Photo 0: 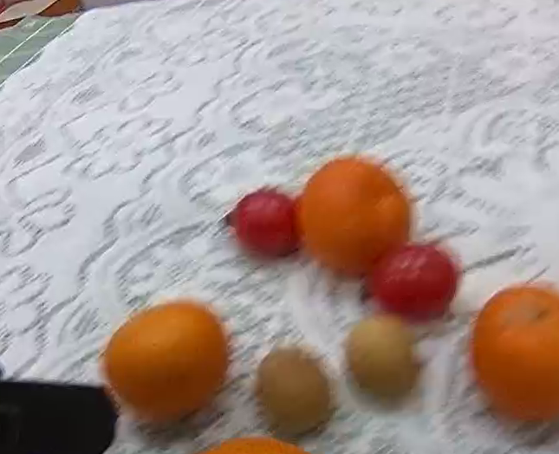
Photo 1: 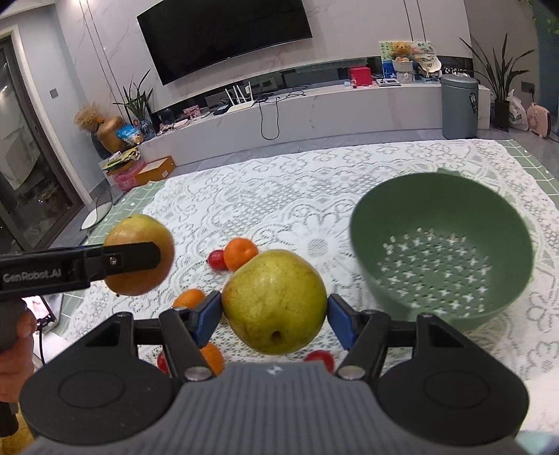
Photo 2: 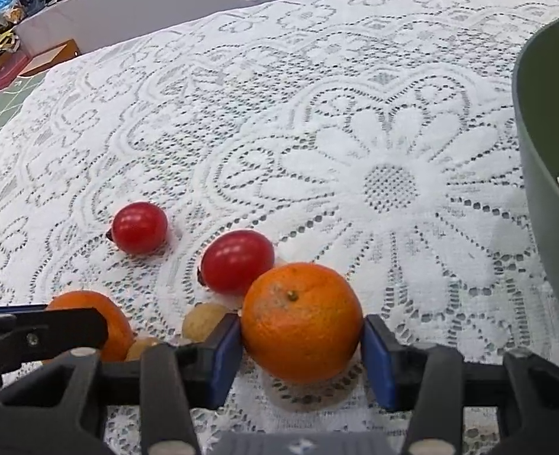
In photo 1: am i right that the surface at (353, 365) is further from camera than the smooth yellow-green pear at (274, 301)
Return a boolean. False
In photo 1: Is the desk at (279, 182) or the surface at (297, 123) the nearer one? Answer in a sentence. Of the desk at (279, 182) and the surface at (297, 123), the shallower in depth is the desk at (279, 182).
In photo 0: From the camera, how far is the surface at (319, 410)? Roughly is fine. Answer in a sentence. Seen from the camera, the surface at (319, 410) lies at a depth of 205 mm.
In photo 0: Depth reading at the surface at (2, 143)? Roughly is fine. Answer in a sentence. The image puts the surface at (2, 143) at a depth of 439 mm.
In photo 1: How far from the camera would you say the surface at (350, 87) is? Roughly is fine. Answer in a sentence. Relative to the camera, the surface at (350, 87) sits at a depth of 1496 mm.
